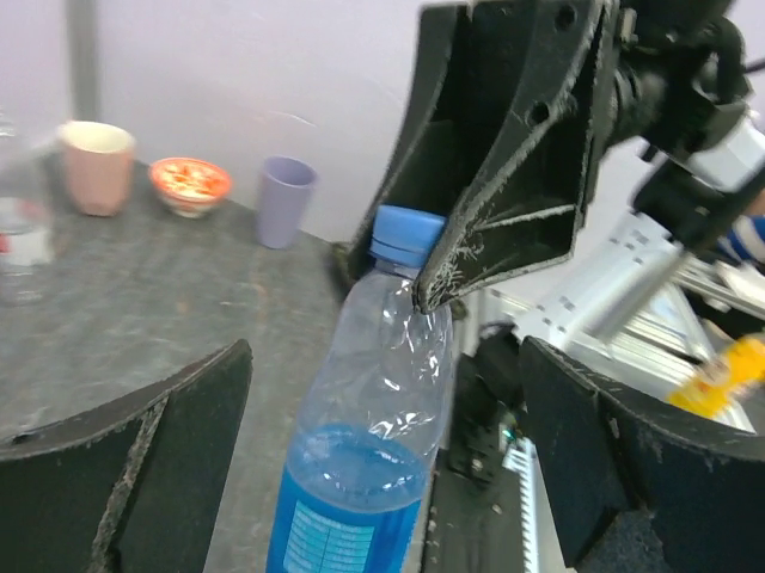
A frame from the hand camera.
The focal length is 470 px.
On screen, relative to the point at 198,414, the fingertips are higher.
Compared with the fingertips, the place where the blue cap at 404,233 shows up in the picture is higher.
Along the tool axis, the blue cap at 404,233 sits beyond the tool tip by 4.4 centimetres.
